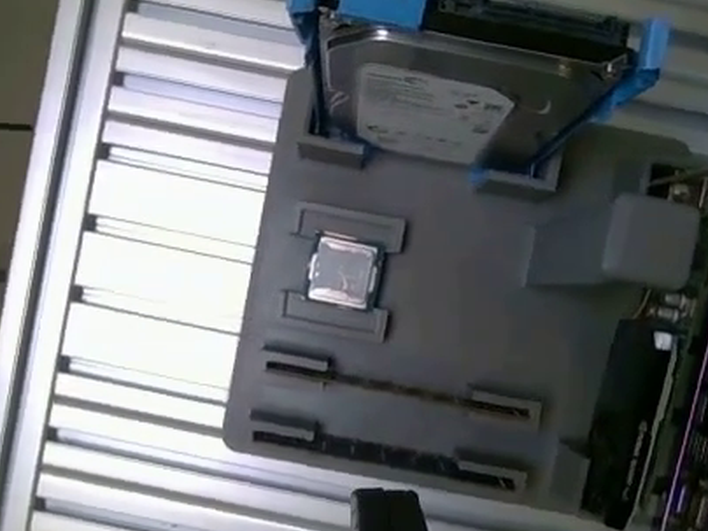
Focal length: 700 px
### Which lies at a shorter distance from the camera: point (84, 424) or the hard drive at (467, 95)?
the hard drive at (467, 95)

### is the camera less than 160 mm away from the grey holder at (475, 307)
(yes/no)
no

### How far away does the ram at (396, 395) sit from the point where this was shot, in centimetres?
36.2 cm

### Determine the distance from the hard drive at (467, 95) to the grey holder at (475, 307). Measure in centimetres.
13.6 cm

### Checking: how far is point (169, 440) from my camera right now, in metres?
0.369 m

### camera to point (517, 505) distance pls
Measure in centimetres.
36.7 cm

